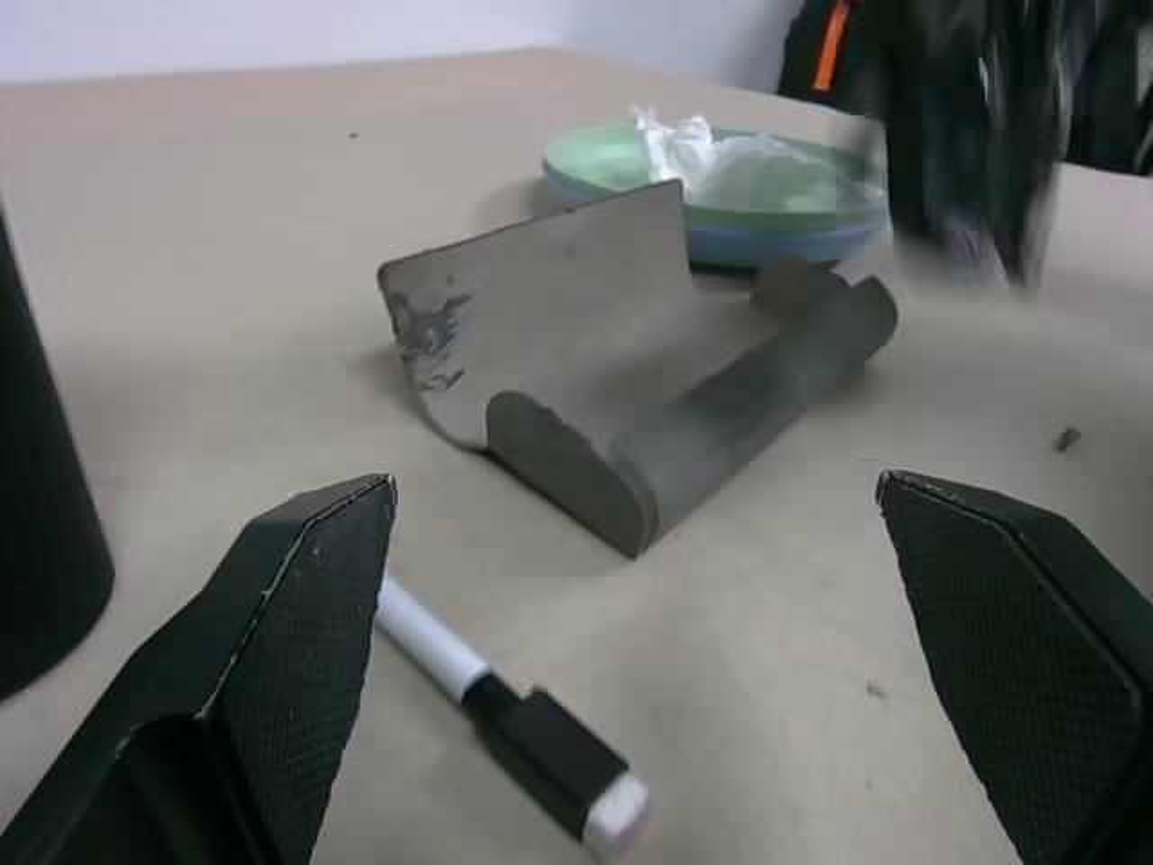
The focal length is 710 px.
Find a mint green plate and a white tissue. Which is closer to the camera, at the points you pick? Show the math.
Mint green plate: pixel (599, 161), depth: about 42.6 cm
White tissue: pixel (723, 172), depth: about 37.2 cm
Comparison: 37.2 < 42.6
Answer: white tissue
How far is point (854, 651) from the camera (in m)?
0.16
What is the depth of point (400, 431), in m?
0.23
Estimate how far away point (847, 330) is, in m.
0.25
